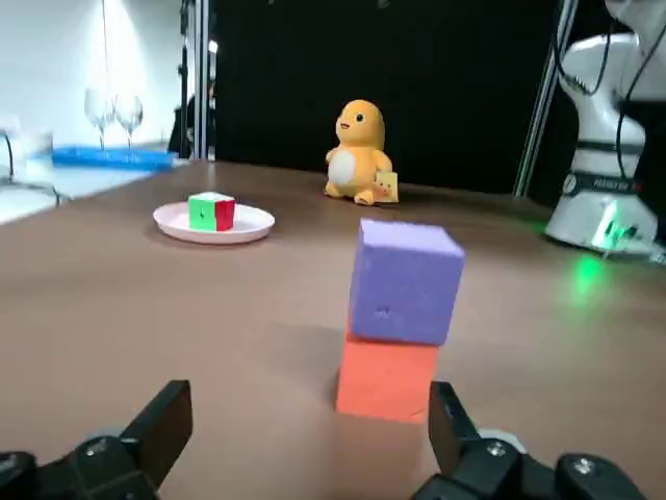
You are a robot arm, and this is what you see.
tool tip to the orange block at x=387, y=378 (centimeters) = 11.9
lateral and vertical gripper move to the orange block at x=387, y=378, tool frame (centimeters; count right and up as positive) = 4.1, -4.3
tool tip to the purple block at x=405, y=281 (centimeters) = 10.3
